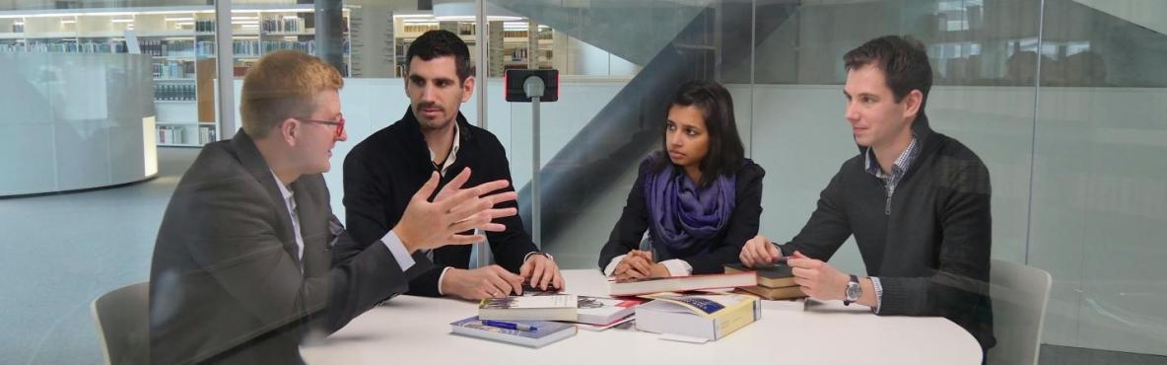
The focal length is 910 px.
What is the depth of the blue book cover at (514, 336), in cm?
179.9
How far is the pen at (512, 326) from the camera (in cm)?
181.0
